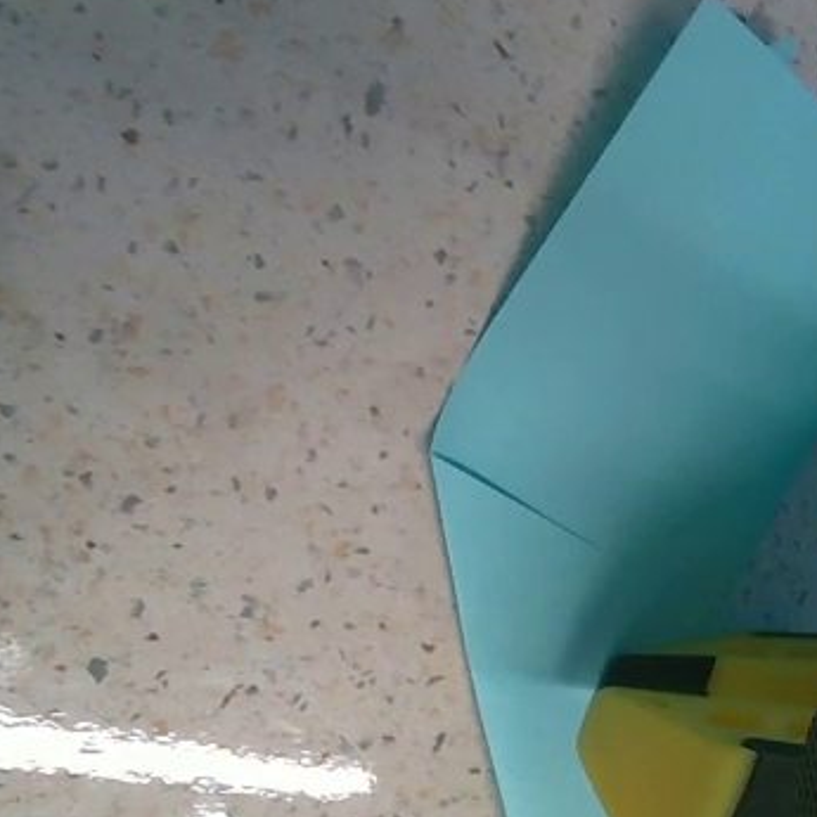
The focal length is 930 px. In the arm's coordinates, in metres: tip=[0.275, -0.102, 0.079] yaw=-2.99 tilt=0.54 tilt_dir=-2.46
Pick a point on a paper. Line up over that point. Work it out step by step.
Paper: at (638, 406)
Going straight down, the gripper lands at: (179, 532)
Error right in the picture ≈ 0.098 m
Error up in the picture ≈ 0.012 m
Picture right, in the arm's axes = (cos(yaw), sin(yaw)) = (cos(-2.99), sin(-2.99)) = (-0.989, -0.151)
Picture up, in the arm's axes = (-sin(yaw), cos(yaw)) = (0.151, -0.989)
Move = error right × picture right + error up × picture up = 0.098 × (-0.989, -0.151) + 0.012 × (0.151, -0.989) = (-0.095, -0.027) m
Goal = tip + move = (0.275, -0.102) + (-0.095, -0.027) = (0.180, -0.129) m
Length of the move = √((-0.095)² + (-0.027)²) = 0.099 m
Lined up before moving (within 0.02 m)? 0.099 ≥ 0.02, so no
